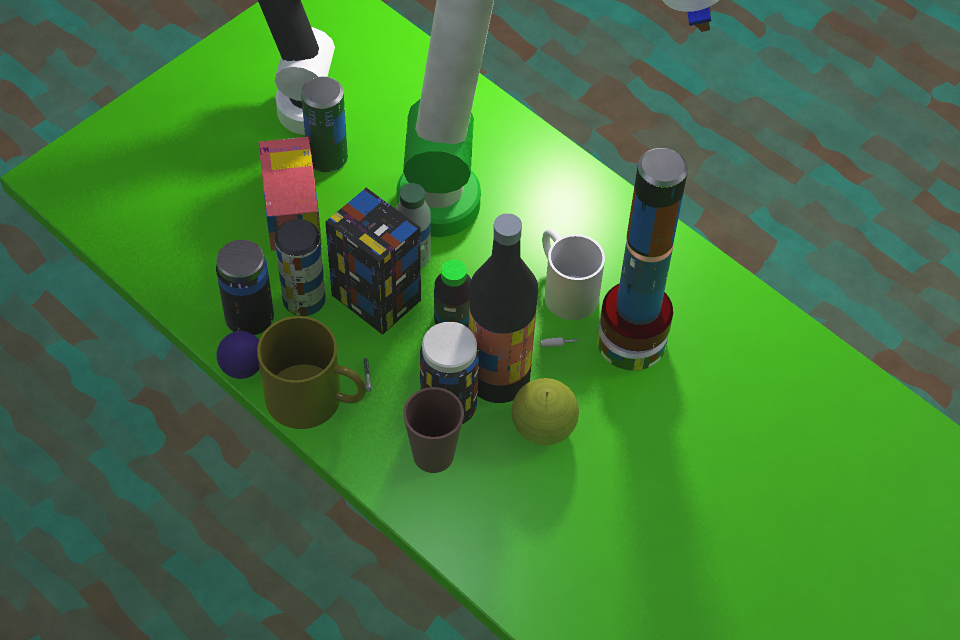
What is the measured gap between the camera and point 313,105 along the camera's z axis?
2092mm

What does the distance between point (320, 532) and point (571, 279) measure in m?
0.893

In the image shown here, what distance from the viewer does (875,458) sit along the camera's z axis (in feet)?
6.496

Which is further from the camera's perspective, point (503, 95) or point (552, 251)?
point (503, 95)

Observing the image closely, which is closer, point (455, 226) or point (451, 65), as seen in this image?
point (451, 65)

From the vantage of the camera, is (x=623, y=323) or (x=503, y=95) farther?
(x=503, y=95)

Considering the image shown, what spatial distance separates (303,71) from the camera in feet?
7.014

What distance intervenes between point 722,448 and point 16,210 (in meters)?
1.608

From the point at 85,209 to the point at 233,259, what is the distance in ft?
0.986

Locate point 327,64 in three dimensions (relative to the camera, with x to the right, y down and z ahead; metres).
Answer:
(-0.196, -0.328, 2.168)

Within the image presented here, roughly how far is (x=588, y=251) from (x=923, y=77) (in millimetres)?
1498

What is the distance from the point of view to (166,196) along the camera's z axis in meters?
2.173

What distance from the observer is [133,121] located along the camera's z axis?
7.354 feet

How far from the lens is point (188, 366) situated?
289.5 cm

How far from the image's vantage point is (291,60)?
214.0 centimetres

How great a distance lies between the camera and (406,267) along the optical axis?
2000mm

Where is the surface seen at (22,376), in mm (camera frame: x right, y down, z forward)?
(-779, 96, 2876)
